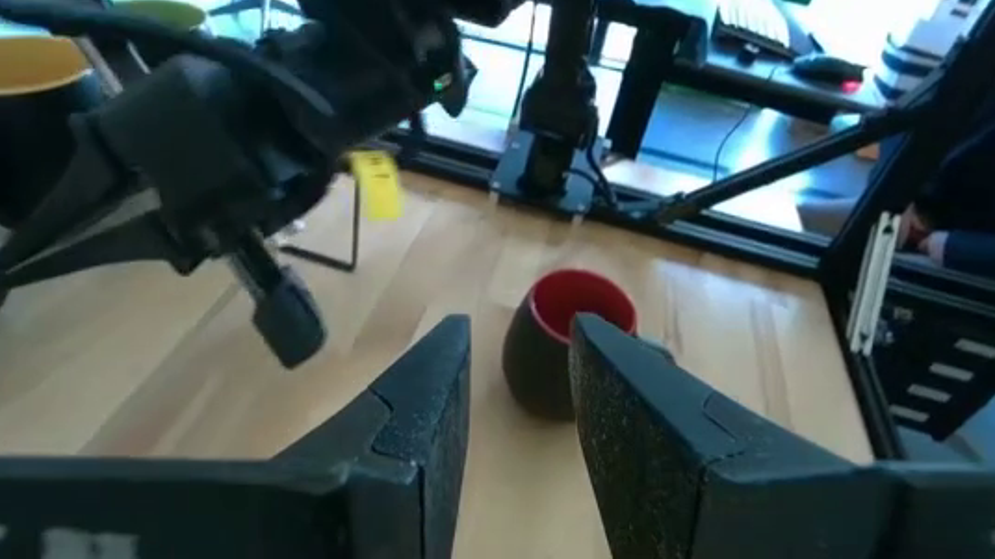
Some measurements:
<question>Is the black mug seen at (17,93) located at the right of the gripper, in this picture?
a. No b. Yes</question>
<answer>a.</answer>
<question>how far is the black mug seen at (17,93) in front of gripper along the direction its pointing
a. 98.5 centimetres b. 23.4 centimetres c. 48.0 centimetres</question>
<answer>b.</answer>
